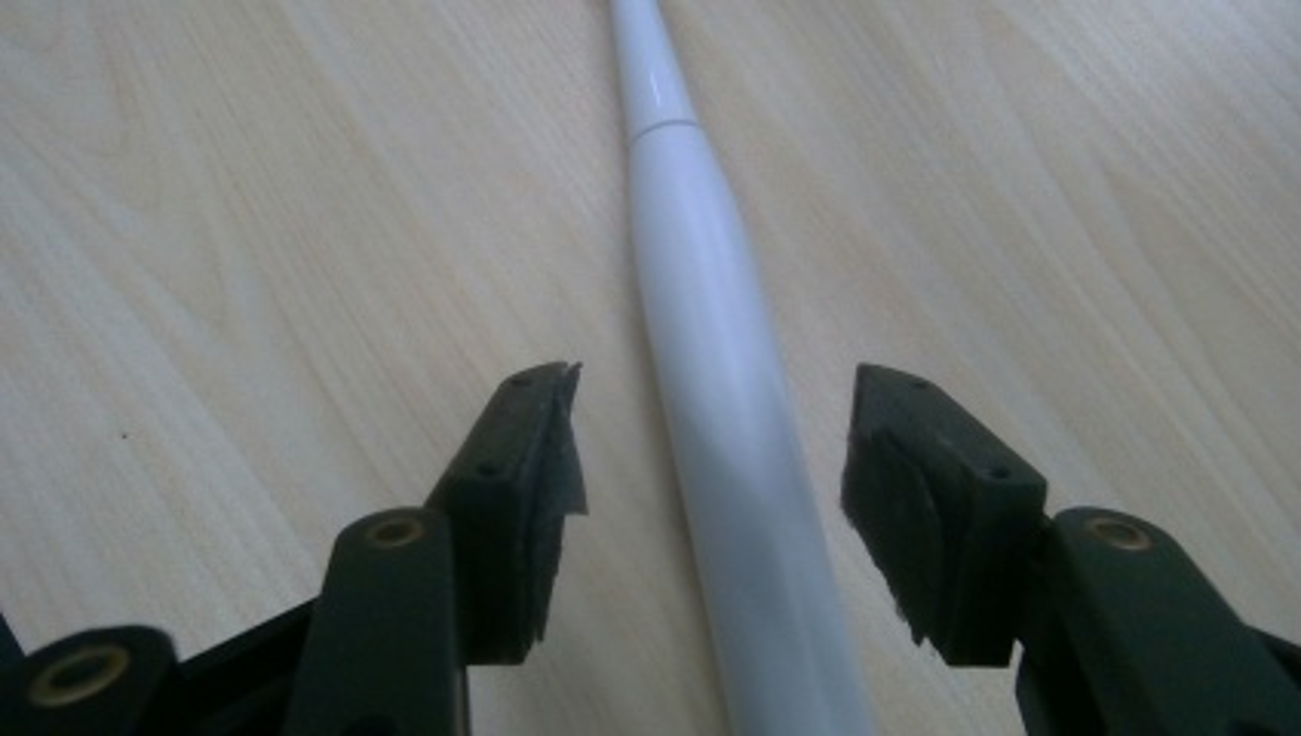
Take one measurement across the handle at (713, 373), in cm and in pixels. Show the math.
Real size ≈ 2.4 cm
Edge pixels: (660, 385), (780, 359)
Size in the image = √((780 − 660)² + (385 − 359)²) = 123 px
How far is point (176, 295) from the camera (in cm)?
14.5
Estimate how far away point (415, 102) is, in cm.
15.5
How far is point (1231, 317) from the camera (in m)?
0.16
